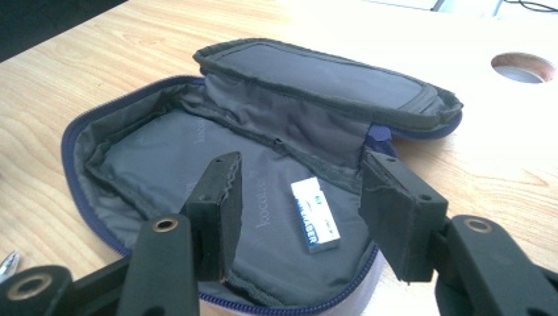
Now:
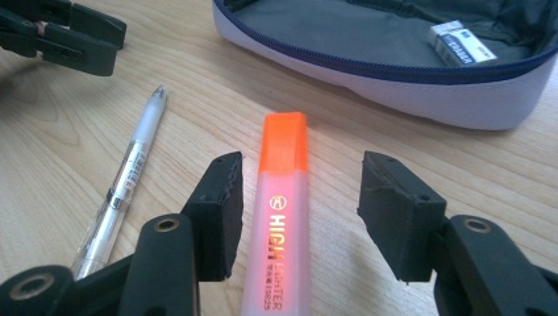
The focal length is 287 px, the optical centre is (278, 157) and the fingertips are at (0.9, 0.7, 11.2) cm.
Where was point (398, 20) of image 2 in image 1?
[269, 163]
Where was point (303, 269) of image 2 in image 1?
out of view
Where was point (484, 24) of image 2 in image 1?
[348, 171]
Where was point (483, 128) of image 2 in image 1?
out of view
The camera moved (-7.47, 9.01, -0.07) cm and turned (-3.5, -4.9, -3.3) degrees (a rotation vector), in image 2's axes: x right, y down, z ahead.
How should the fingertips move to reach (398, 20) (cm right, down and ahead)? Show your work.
Match in image 1: (269, 163)
Lens distortion: small
Corrected for the turn = (269, 163) rotated by (3.5, 4.9, 3.3) degrees = (294, 146)
Disparity in y = 146 - 20 = 126 px
Pixels from centre = 146 - 157 = -11 px
Depth = (focal length * move down - pixels from centre * move ahead) / disparity = (287 * 9.01 - (-11) * (-0.07)) / 126 = (2585.87 - 0.77) / 126 = 2585.1 / 126 = 20.5 cm
Right of the camera = (x - centre x) * depth / focal length = (398 - 278) * 20.5 / 287 = 8.6 cm
Down from the camera = (y - centre y) * depth / focal length = (20 - 157) * 20.5 / 287 = -9.8 cm
From the fingertips = (right, down, depth) - fingertips = (8.6, -9.8, 20.5) - (0.9, 0.7, 11.2) = (7.7, -10.5, 9.3) cm
Would closing now pinch that exact spot? no
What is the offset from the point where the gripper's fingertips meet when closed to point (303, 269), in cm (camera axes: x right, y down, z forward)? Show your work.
Match in image 1: out of view, so can't triangulate
Depth ≈ 11.0 cm
Right of the camera = (x - centre x) * depth / focal length = (303 - 278) * 11.0 / 287 = 1.0 cm
Down from the camera = (y - centre y) * depth / focal length = (269 - 157) * 11.0 / 287 = 4.3 cm
From the fingertips = (right, down, depth) - fingertips = (1.0, 4.3, 11.0) - (0.9, 0.7, 11.2) = (0.1, 3.6, -0.2) cm
Would closing now pinch that exact spot? no
